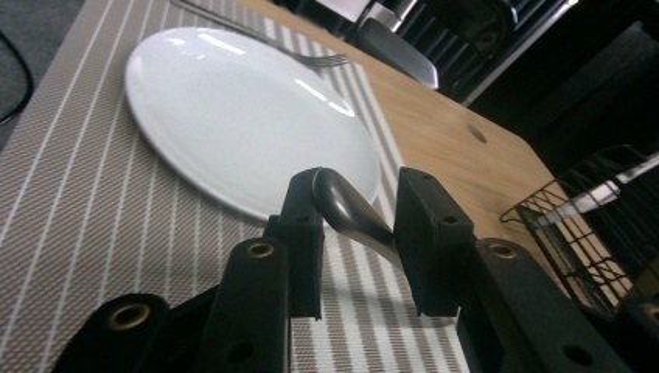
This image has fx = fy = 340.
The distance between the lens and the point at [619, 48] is 131.3 centimetres.
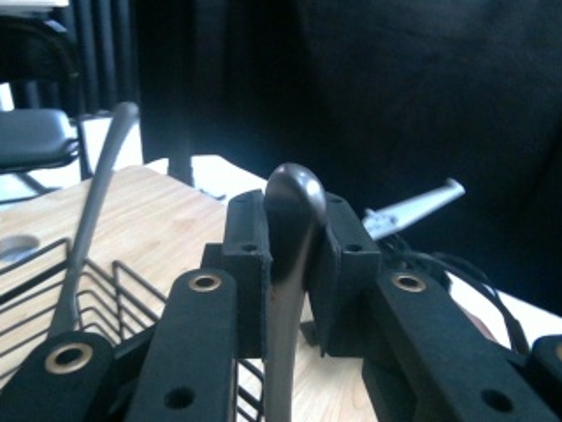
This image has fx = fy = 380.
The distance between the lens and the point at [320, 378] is 34.0 centimetres.
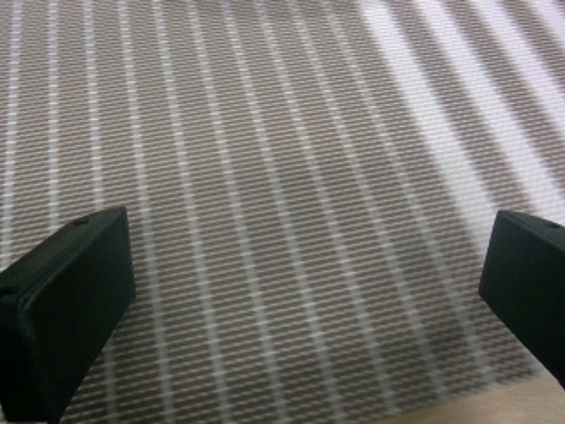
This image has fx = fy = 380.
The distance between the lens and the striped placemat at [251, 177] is 11.5 centimetres.
